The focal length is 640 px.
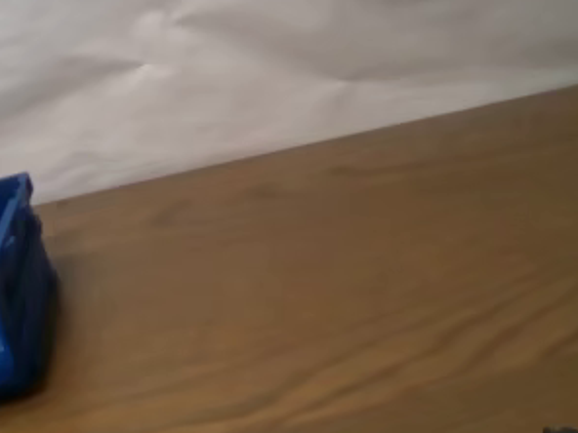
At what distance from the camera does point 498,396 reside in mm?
326

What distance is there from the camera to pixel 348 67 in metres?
0.593

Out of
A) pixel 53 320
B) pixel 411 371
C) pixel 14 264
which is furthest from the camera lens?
pixel 53 320

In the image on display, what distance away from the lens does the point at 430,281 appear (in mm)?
416

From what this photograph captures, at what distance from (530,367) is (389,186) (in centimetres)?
22.7

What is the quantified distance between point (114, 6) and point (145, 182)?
0.532 feet

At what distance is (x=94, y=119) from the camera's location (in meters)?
0.564

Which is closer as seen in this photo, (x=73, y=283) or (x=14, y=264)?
(x=14, y=264)

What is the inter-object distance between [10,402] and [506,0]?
528mm

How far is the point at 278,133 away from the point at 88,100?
0.577 feet

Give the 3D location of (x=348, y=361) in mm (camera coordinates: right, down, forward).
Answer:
(33, 82, 361)

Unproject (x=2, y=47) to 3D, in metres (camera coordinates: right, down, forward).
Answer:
(-0.239, -0.141, 0.518)

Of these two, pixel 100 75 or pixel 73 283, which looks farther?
pixel 100 75

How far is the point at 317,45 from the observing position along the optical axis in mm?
578

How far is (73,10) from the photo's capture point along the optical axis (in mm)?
518

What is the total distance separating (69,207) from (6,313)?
9.62 inches

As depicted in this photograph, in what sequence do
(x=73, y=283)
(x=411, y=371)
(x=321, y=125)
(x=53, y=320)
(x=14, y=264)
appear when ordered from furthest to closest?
1. (x=321, y=125)
2. (x=73, y=283)
3. (x=53, y=320)
4. (x=14, y=264)
5. (x=411, y=371)

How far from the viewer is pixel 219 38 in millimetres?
555

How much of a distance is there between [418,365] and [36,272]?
254mm

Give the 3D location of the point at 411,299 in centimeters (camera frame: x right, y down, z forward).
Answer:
(7.5, 5.2, 40.4)

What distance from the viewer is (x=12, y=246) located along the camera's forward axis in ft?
1.236

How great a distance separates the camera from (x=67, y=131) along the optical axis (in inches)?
22.17

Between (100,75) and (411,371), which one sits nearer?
(411,371)
